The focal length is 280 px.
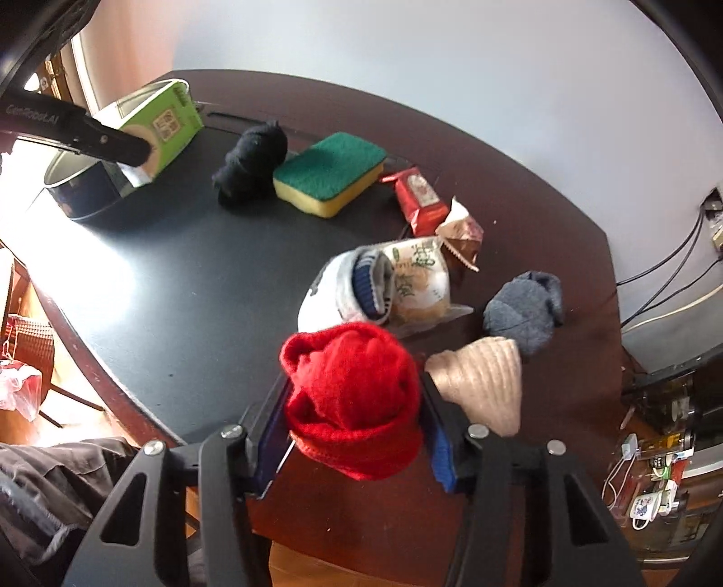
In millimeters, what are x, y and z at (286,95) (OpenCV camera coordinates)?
(-118, -365, 366)

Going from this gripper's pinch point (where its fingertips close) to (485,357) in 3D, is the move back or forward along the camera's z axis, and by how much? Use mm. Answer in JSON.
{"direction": "forward", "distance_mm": 37}

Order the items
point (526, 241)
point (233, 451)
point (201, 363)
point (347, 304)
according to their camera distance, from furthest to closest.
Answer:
point (526, 241)
point (201, 363)
point (347, 304)
point (233, 451)

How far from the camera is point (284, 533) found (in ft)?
0.458

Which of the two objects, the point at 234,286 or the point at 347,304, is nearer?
the point at 347,304

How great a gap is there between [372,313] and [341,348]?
53 millimetres

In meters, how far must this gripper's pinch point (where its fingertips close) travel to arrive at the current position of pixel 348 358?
0.041

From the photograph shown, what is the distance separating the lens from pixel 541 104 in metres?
0.276

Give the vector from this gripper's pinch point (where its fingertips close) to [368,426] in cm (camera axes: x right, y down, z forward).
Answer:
(0.4, 0.4, -4.0)

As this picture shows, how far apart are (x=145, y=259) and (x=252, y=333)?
0.454ft

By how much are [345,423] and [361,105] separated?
0.472 metres

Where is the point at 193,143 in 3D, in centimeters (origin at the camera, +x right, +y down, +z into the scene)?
(-22.1, -22.4, 28.4)

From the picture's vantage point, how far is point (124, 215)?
0.222 meters

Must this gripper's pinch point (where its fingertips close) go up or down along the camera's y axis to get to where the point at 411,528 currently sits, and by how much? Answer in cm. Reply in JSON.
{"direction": "down", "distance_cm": 12.4}

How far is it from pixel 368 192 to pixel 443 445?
10.20 inches

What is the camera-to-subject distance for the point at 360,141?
26.4cm

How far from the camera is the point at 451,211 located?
0.258m

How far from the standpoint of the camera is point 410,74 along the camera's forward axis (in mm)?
347

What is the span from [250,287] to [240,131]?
25.6 cm

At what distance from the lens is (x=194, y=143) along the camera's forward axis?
285mm

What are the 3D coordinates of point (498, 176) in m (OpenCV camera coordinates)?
(0.216, -0.198, 0.344)

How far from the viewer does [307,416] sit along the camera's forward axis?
0.093 m

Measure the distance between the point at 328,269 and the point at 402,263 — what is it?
6.4 cm

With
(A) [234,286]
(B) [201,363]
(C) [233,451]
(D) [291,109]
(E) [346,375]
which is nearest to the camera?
(C) [233,451]

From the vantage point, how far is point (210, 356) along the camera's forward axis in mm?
183

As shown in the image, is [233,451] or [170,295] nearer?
[233,451]

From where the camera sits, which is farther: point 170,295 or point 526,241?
point 526,241
